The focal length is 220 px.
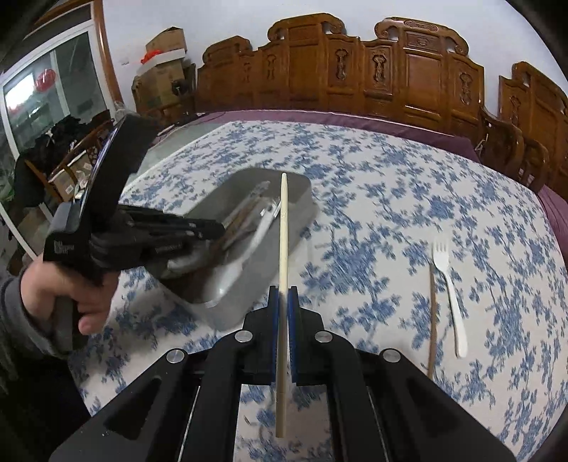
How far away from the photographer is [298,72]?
3.470 ft

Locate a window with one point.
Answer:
(46, 92)

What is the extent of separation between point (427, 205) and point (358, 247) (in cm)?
15.5

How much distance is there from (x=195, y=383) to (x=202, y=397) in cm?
2.0

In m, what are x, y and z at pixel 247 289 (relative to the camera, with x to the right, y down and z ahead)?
(-0.032, 0.045, 0.195)

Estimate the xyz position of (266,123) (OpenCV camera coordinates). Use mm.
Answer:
(-52, -381, 644)

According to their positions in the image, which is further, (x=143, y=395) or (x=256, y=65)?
(x=256, y=65)

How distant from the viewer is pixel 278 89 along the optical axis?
1187mm

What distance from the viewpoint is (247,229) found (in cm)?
29.5

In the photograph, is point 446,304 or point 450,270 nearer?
point 446,304

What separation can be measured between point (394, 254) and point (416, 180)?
195 millimetres

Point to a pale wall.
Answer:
(227,21)

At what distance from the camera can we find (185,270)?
0.705ft

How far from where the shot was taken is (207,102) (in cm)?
154.4

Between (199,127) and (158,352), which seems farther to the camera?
(199,127)

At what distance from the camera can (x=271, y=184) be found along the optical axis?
0.32m

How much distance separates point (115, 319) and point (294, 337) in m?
0.27

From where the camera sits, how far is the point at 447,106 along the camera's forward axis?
2.319 ft

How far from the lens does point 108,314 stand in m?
0.14
